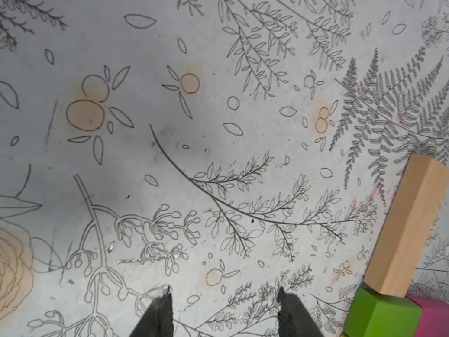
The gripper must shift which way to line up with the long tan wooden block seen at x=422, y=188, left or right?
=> right
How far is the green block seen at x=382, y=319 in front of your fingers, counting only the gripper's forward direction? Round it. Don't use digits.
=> six centimetres
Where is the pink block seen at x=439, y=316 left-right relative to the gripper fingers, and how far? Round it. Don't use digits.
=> seventeen centimetres right
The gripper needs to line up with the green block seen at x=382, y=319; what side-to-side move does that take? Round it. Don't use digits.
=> eleven centimetres right
